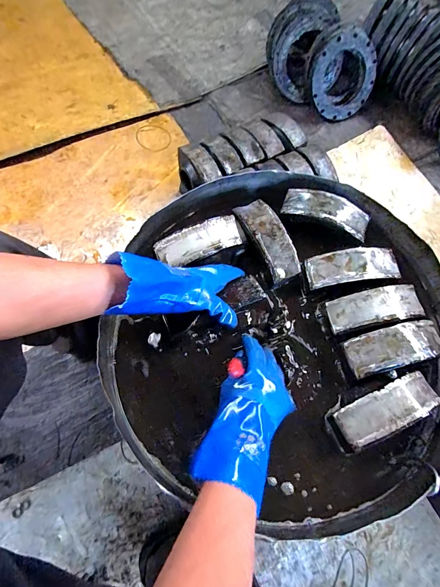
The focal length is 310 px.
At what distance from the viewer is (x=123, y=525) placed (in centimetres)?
66.0

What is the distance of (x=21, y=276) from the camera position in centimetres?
31.9

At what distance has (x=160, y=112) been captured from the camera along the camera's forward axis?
1.168 metres

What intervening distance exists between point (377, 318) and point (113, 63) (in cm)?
137.1

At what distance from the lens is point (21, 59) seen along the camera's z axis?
1197 mm

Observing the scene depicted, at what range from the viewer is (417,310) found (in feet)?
1.641

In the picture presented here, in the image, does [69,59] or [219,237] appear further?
[69,59]

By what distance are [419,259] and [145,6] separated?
1521 mm

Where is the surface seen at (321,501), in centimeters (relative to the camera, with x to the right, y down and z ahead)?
(14.7, 30.2, 42.5)

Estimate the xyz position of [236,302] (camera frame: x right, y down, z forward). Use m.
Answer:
(0.027, 0.017, 0.506)

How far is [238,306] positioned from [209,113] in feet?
3.248

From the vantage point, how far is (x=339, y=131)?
1200 millimetres

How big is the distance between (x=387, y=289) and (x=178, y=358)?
360mm

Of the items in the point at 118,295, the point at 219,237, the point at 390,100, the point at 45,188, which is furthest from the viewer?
the point at 390,100

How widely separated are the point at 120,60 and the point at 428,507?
176.3 centimetres

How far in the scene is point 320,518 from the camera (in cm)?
41.3

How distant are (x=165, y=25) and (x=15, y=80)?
62.5 centimetres

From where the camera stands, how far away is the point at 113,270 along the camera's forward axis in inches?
15.70

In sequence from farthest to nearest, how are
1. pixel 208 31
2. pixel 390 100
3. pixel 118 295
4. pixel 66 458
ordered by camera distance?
pixel 208 31
pixel 390 100
pixel 66 458
pixel 118 295

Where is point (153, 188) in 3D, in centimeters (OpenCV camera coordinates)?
(-22.7, -35.5, 106.8)

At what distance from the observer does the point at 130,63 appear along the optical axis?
1248 mm

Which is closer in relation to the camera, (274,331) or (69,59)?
(274,331)

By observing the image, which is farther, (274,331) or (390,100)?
(390,100)
